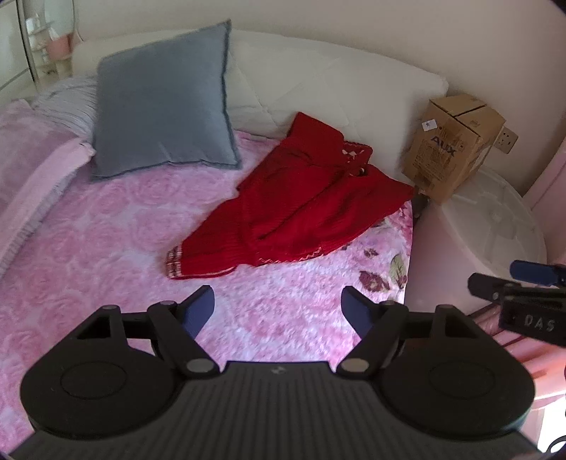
The camera sees pixel (177, 149) at a depth of 613 mm.
Pixel (426, 245) is at a depth of 657 mm.
Pixel (405, 173) lies at a distance from pixel (235, 290) of about 498 mm.
